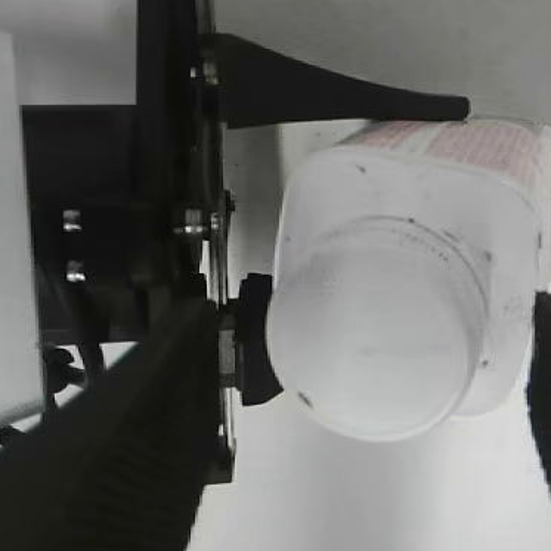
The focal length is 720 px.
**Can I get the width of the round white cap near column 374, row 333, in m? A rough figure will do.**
0.04m wide.

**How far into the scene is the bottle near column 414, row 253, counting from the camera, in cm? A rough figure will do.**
12cm, roughly.

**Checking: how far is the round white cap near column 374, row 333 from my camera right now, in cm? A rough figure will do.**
Its depth is about 12cm.

